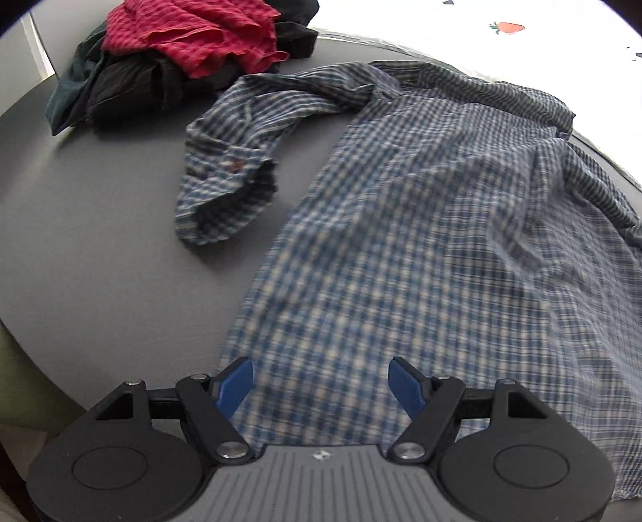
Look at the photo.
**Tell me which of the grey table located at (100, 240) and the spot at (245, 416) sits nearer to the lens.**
spot at (245, 416)

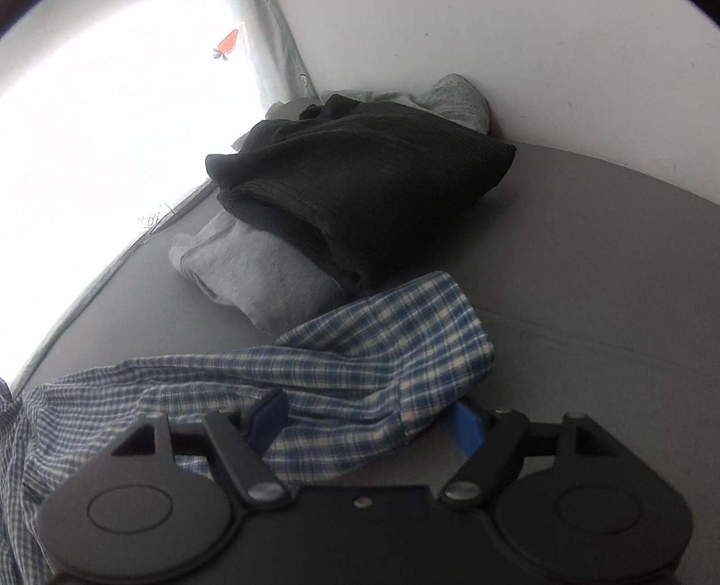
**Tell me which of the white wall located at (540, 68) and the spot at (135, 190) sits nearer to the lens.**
white wall located at (540, 68)

